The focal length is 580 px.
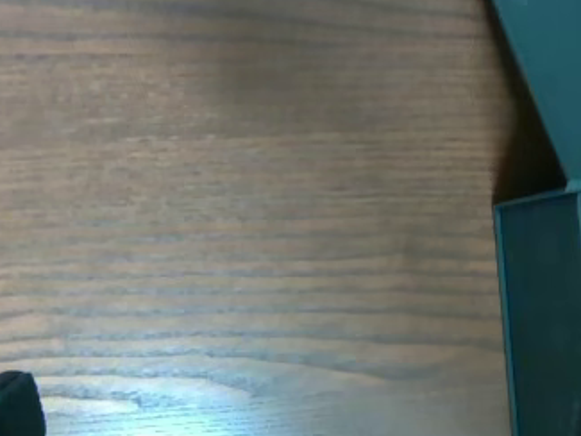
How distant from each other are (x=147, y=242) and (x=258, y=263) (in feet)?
0.201

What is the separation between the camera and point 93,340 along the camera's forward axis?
0.312 meters

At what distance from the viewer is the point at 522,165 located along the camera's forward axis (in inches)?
13.34

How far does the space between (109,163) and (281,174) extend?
94 millimetres

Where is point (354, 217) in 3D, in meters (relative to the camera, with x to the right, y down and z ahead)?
(0.036, -0.001, 0.328)

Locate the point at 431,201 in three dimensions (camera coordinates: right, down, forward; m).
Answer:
(0.081, -0.010, 0.333)

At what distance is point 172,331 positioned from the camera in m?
0.316

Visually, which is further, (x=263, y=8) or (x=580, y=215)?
(x=263, y=8)

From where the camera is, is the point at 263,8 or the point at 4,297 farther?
the point at 263,8

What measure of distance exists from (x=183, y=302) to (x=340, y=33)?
17.7 centimetres

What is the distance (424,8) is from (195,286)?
210mm

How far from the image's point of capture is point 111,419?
1.020 ft

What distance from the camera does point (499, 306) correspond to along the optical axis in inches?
13.09

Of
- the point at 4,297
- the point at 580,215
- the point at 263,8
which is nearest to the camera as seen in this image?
the point at 580,215

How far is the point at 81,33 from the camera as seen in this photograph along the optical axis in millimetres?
321

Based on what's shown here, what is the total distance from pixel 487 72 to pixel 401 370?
18.1cm

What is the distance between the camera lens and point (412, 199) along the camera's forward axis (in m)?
0.332

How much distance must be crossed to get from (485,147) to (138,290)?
0.213 m

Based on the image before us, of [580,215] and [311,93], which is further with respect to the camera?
[311,93]

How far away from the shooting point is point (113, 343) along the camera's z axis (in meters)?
0.313

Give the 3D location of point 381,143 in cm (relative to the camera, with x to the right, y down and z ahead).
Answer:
(5.2, -4.3, 33.2)

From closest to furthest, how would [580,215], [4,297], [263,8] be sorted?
[580,215] → [4,297] → [263,8]

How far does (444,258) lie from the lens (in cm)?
33.1
